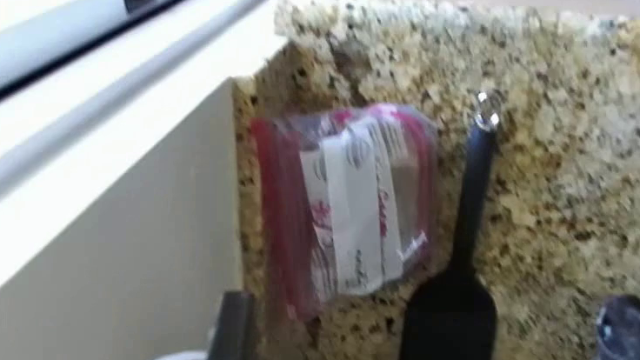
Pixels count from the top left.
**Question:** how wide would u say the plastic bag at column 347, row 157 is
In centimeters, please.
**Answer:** 16.0 cm

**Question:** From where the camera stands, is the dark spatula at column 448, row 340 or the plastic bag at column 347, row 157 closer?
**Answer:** The plastic bag

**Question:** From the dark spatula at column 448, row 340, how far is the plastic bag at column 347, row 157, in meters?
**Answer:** 0.259 m

